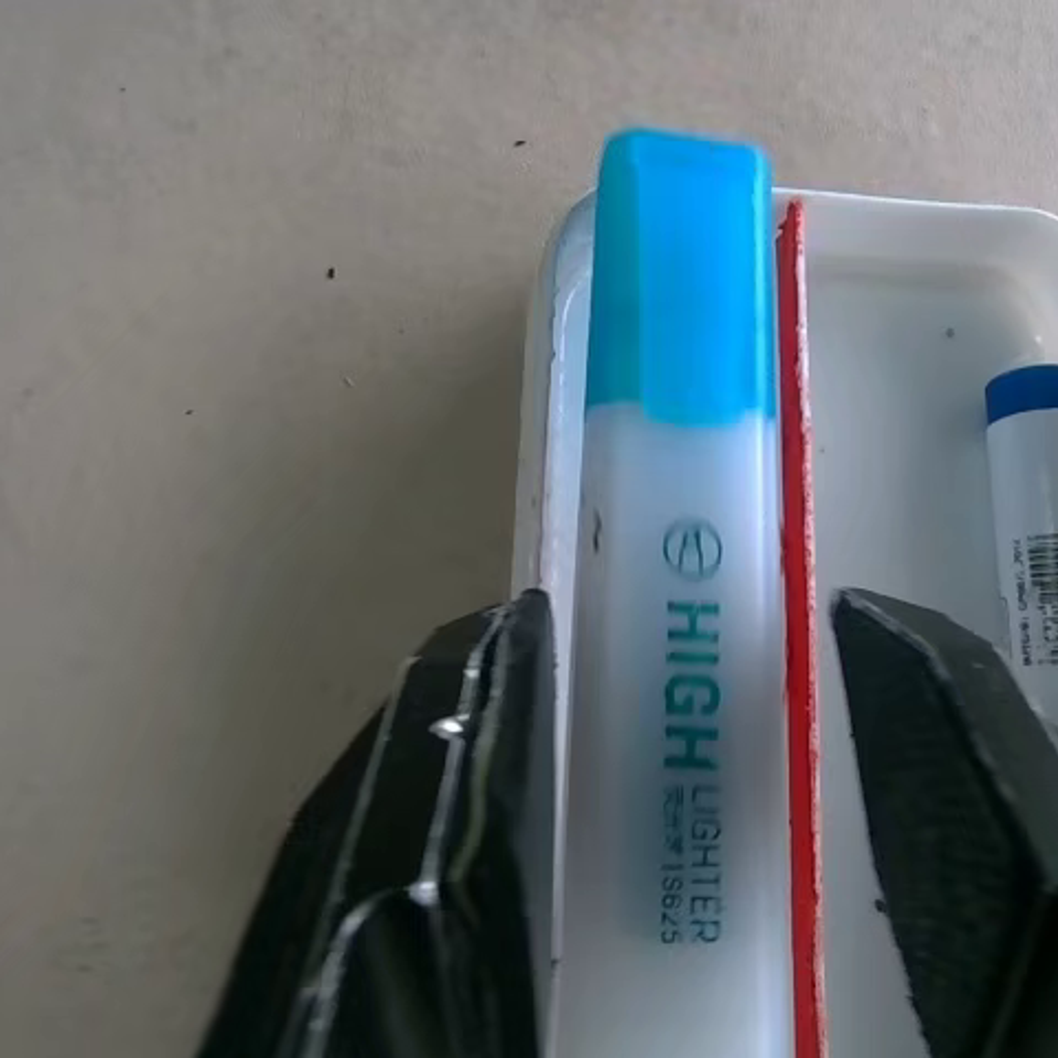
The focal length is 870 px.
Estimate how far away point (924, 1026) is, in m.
0.075
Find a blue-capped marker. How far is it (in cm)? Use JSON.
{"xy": [1048, 549], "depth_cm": 12.5}
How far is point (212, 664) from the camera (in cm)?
12.7
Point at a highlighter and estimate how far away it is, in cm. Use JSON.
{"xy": [668, 397], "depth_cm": 10.2}
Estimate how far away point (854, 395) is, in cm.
13.7
